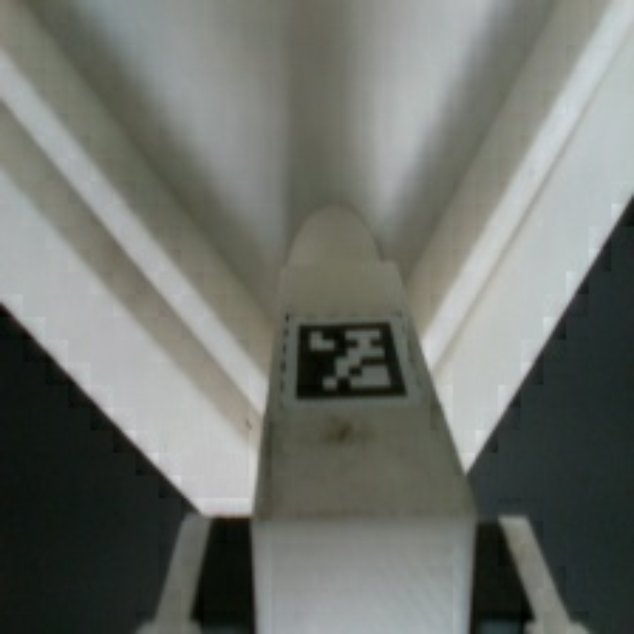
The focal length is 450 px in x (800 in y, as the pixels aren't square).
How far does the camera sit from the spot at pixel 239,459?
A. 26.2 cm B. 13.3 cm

B

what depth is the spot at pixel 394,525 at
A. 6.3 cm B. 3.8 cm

A

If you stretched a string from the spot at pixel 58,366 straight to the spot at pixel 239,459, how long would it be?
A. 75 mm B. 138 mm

A

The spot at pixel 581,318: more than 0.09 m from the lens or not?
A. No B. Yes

B

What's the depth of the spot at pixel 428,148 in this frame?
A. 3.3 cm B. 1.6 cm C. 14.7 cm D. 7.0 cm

C

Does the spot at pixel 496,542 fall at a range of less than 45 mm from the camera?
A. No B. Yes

A

